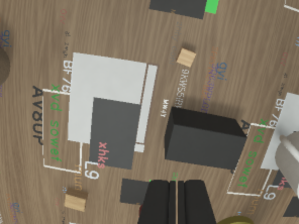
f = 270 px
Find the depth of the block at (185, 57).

Approximately 338 mm.

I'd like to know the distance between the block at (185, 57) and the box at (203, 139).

Approximately 106 mm.

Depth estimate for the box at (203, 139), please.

Approximately 332 mm.

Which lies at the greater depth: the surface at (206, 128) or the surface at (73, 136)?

The surface at (73, 136).

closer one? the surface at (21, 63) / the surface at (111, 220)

The surface at (21, 63).

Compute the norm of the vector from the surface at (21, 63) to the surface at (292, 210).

Approximately 534 mm.

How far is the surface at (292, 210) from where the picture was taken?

Approximately 453 mm.

